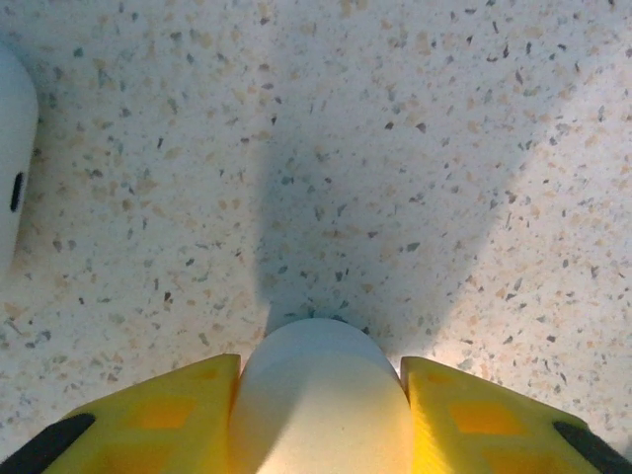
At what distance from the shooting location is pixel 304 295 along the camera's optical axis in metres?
0.101

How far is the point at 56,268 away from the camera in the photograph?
0.303 ft

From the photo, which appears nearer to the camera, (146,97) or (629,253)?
(146,97)

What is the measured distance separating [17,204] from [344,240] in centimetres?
7.4

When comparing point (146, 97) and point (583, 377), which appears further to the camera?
point (583, 377)

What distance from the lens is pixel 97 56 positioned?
3.42 inches

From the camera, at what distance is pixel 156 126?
91 millimetres

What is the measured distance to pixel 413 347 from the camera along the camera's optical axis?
107mm

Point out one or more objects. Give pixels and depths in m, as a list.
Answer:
- white case (319, 395): 0.072 m

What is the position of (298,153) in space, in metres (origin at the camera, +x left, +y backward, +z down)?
(0.004, -0.096, -0.021)

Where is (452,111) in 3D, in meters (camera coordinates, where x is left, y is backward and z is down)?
(-0.035, -0.099, -0.032)

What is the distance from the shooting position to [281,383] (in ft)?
0.238

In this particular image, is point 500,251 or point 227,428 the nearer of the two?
point 227,428

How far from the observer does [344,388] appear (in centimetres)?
7.3

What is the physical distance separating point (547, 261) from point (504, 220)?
0.061 feet

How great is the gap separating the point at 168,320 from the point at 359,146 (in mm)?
66

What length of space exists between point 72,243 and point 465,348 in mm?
108

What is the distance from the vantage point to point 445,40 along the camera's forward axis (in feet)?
0.315
